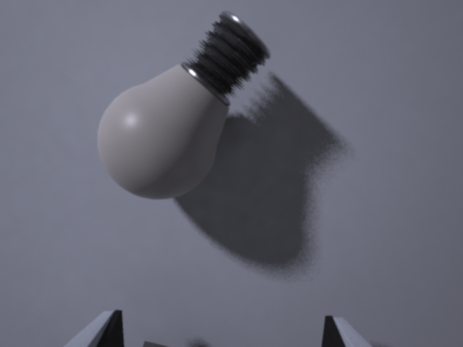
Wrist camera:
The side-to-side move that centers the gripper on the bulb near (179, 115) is 0.4 inches to the left.
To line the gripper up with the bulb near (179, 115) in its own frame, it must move 2.6 inches up.
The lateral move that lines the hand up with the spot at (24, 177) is 2.6 inches to the left.
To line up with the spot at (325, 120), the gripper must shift right.
